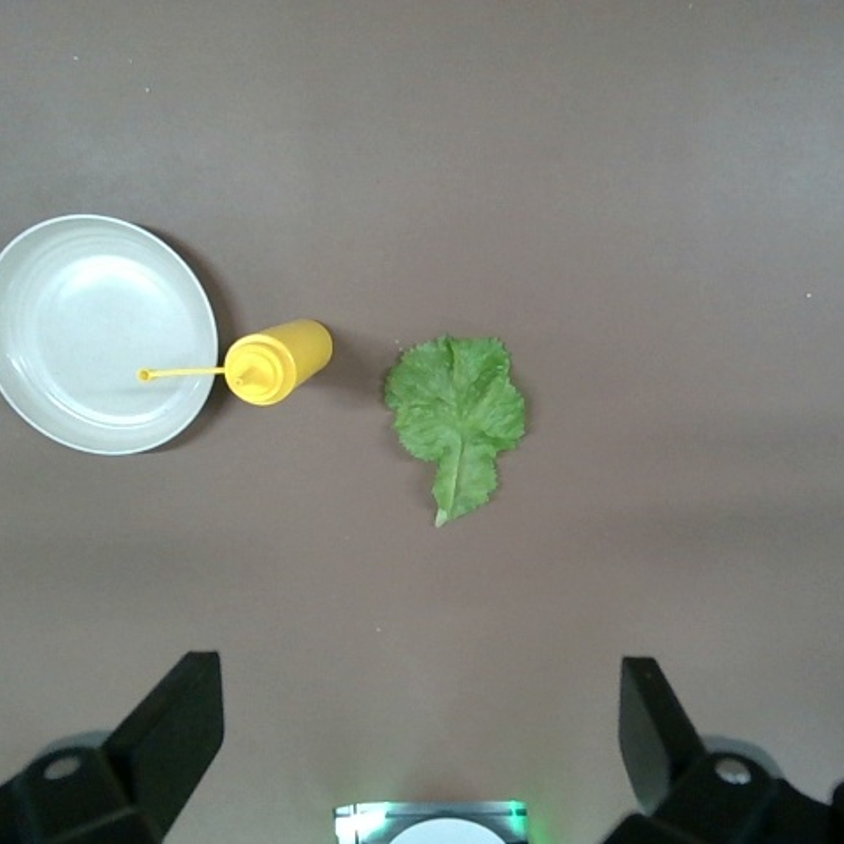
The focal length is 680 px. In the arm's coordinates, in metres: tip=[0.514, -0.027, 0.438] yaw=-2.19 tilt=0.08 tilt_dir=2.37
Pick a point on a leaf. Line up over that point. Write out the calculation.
Leaf: at (454, 400)
Where the gripper would land: (460, 398)
Gap right in the picture: about -0.005 m
Gap up in the picture: about -0.001 m
Picture right, in the arm's axes = (cos(yaw), sin(yaw)) = (cos(-2.19), sin(-2.19)) = (-0.580, -0.814)
Picture up, in the arm's axes = (-sin(yaw), cos(yaw)) = (0.814, -0.580)
Move = gap right * picture right + gap up * picture up = -0.005 * (-0.580, -0.814) + (-0.001) * (0.814, -0.580) = (0.002, 0.005) m
New position = tip + move = (0.514, -0.027) + (0.002, 0.005) = (0.516, -0.022) m
Distance to move = sqrt(0.002^2 + 0.005^2) = 0.005 m
Lined up to begin with (within 0.02 m)? 0.005 < 0.02, so yes
